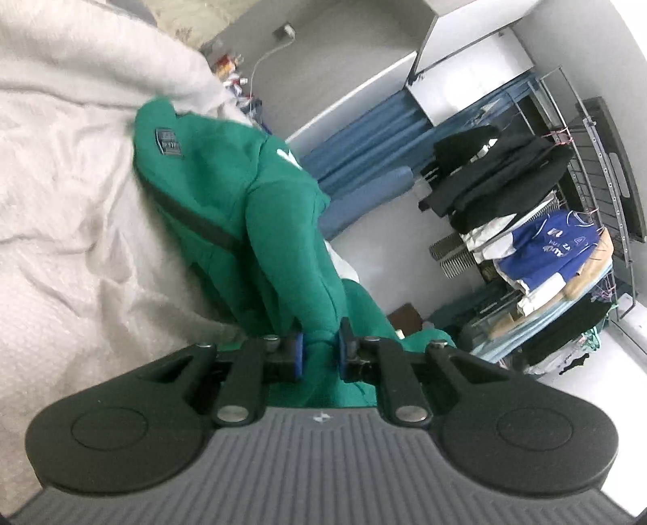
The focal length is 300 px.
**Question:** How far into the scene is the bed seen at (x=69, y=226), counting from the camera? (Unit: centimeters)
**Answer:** 19.9cm

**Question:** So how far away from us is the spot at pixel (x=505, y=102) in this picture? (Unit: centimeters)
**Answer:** 170.1cm

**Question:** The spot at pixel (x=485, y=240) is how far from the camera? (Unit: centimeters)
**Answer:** 161.9cm

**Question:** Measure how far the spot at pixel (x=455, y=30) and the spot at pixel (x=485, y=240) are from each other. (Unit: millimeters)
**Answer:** 1181mm

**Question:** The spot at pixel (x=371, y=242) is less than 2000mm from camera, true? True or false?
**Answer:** False

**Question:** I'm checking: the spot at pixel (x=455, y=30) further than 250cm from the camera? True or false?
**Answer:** False

